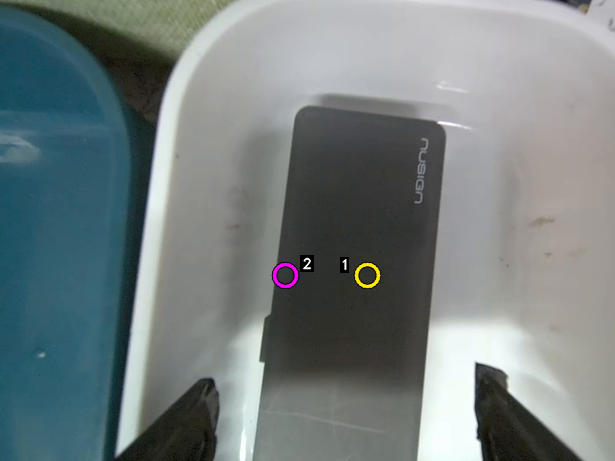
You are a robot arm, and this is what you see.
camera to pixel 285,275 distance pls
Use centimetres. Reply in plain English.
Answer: The photo places pixel 285,275 at a depth of 13.0 cm.
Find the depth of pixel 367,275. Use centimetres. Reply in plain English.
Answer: From the viewpoint of this photo, pixel 367,275 is 12.7 cm away.
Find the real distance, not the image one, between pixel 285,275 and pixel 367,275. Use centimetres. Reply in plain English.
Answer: A string stretched from pixel 285,275 to pixel 367,275 would measure 3.5 cm.
